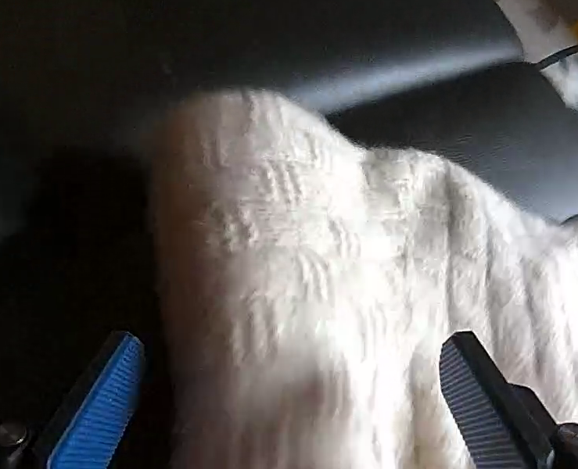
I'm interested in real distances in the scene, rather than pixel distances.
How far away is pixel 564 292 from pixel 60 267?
0.235 m

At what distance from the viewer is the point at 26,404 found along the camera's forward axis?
0.130 metres

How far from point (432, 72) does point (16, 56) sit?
9.53 inches

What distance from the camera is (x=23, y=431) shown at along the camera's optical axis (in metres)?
0.074

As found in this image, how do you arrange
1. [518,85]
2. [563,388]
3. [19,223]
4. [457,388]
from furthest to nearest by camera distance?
[518,85]
[563,388]
[19,223]
[457,388]

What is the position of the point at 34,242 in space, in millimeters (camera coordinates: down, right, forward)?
(4, -88, 149)

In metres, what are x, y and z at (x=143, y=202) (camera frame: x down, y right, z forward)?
(-0.011, -0.054, 0.173)

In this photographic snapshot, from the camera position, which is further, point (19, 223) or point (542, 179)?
point (542, 179)

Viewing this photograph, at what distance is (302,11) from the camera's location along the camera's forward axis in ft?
0.828

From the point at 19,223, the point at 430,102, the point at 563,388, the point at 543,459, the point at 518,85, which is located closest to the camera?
the point at 543,459

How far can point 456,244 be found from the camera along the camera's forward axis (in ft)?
0.669

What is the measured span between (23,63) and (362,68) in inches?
7.00

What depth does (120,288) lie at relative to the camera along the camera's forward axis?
158 millimetres

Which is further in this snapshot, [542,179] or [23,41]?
[542,179]

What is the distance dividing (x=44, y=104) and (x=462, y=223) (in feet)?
0.612

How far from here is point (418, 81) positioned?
0.905 feet

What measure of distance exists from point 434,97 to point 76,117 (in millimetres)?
207

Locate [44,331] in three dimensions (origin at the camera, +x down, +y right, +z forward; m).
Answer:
(0.033, -0.080, 0.141)

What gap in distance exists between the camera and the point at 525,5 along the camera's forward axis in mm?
609

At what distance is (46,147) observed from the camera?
6.38 inches

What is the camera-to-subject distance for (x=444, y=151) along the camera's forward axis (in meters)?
0.259

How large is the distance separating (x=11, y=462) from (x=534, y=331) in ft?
0.694

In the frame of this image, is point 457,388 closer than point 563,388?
Yes
